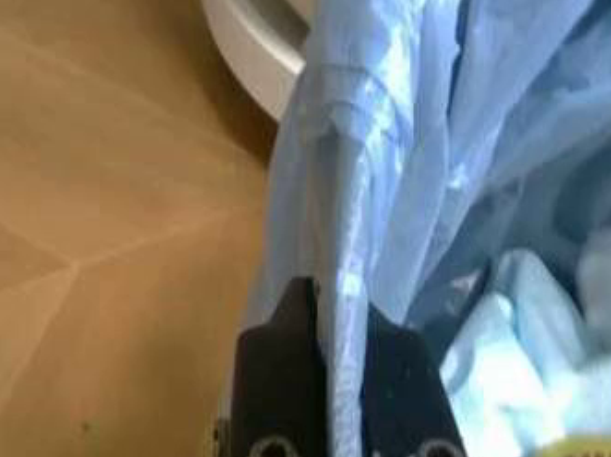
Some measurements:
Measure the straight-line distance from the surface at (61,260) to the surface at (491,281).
34.0 cm.
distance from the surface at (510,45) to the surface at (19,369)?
37.6 cm.
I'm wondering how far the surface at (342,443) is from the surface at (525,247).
17.2 cm.
